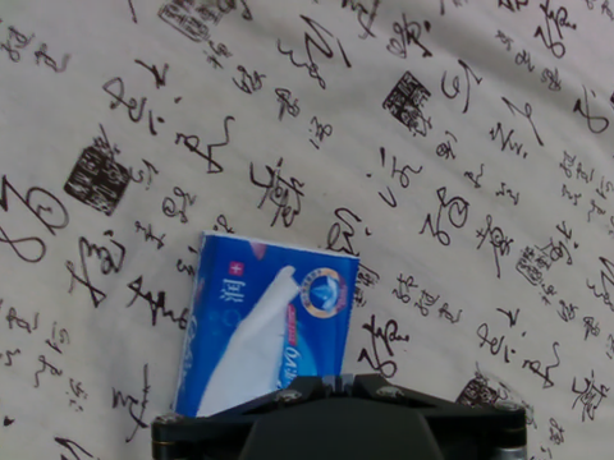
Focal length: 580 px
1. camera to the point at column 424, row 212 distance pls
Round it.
Around 42 centimeters.
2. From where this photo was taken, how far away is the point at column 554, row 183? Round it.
Approximately 45 centimeters.
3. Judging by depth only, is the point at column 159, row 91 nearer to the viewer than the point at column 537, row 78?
yes
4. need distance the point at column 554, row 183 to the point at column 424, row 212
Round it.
Somewhere around 12 centimeters.
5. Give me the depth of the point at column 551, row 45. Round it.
Estimated at 45 centimeters.
